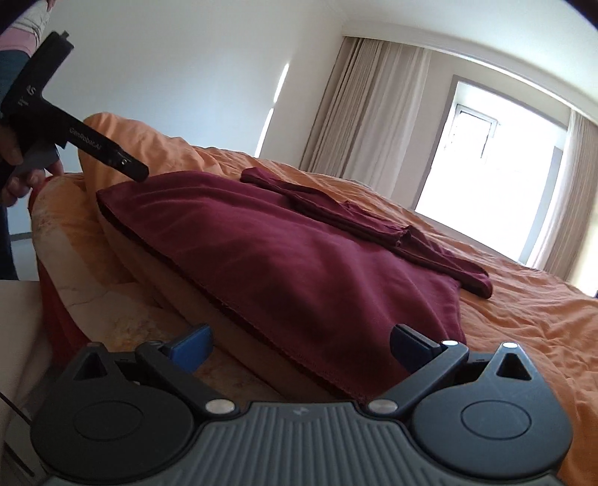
How far from the point at 351,92 is the point at 446,169 (metres)?
About 1.47 metres
Work out how far the point at 228,433 is from the camera's viewpoint. [metres]
About 0.05 metres
Estimate depth: the point at 446,169. [metres]
About 2.97 metres
